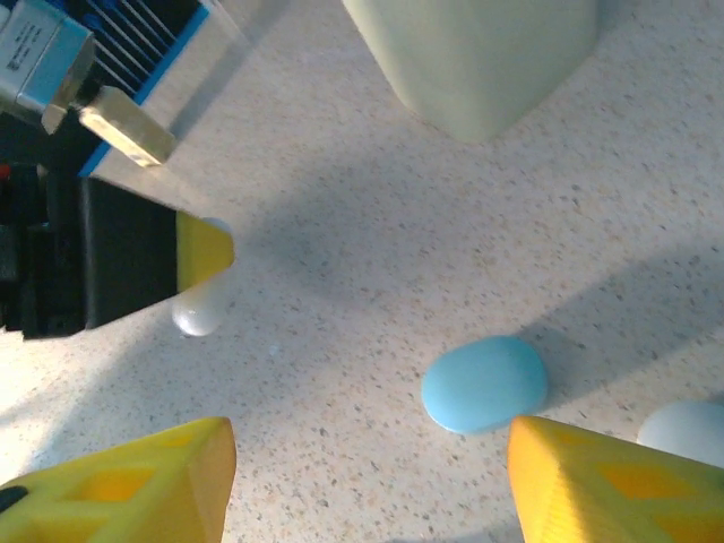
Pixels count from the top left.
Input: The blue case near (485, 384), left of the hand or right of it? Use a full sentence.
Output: With the gripper as reference, the blue case near (485, 384) sits to the right.
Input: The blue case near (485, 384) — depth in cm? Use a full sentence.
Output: In this image, the depth of the blue case near (485, 384) is roughly 20.6 cm.
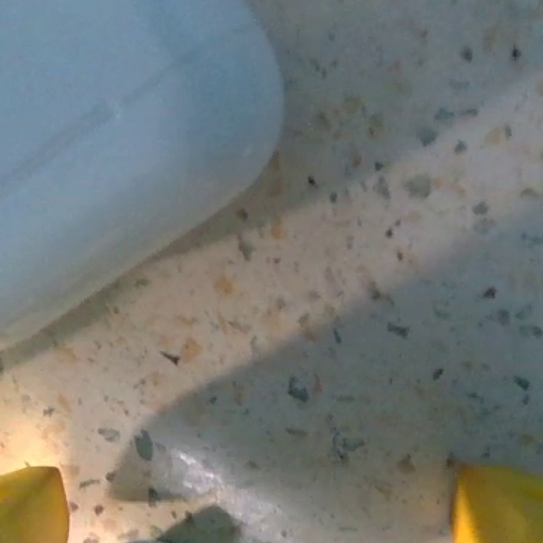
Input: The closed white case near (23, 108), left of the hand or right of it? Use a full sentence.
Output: With the gripper as reference, the closed white case near (23, 108) sits to the left.
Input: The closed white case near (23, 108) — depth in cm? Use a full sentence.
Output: In this image, the depth of the closed white case near (23, 108) is roughly 6.3 cm.
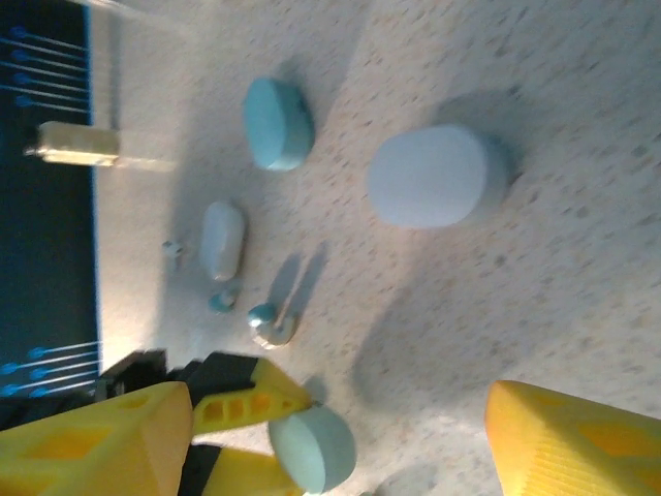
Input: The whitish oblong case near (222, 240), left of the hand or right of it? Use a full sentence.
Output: With the gripper as reference, the whitish oblong case near (222, 240) sits to the left.
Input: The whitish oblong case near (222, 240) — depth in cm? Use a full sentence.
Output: In this image, the depth of the whitish oblong case near (222, 240) is roughly 30.6 cm.
